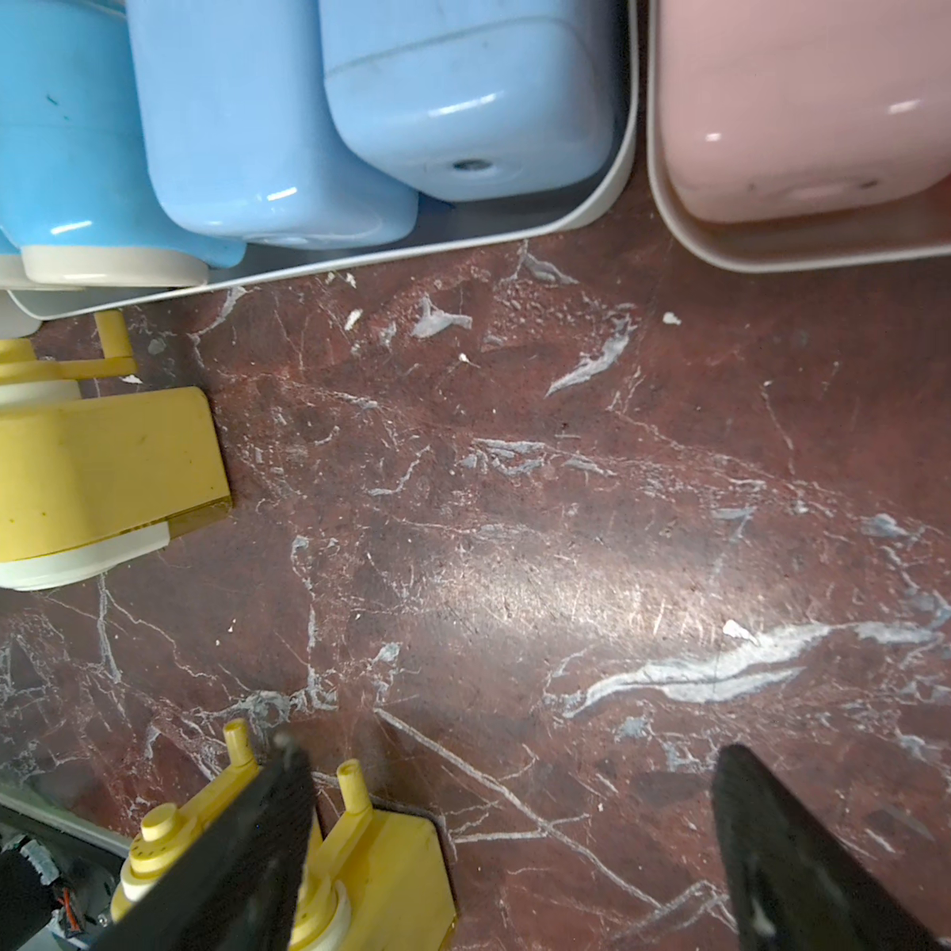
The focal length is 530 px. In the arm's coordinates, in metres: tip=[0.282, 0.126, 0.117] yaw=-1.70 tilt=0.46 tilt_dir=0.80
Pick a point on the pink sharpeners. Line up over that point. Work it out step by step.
Pink sharpeners: pixel (847, 105)
Going straight down, the gripper lands at: (623, 560)
Error right in the picture ≈ 0.044 m
Error up in the picture ≈ 0.102 m
Picture right, in the arm's axes = (cos(yaw), sin(yaw)) = (cos(-1.70), sin(-1.70)) = (-0.129, -0.992)
Picture up, in the arm's axes = (-sin(yaw), cos(yaw)) = (0.992, -0.129)
Move = error right × picture right + error up × picture up = 0.044 × (-0.129, -0.992) + 0.102 × (0.992, -0.129) = (0.096, -0.057) m
New position = tip + move = (0.282, 0.126) + (0.096, -0.057) = (0.378, 0.069) m
Distance to move = √(0.096² + (-0.057)²) = 0.112 m
Lined up already (within 0.02 m)? 0.112 ≥ 0.02, so no
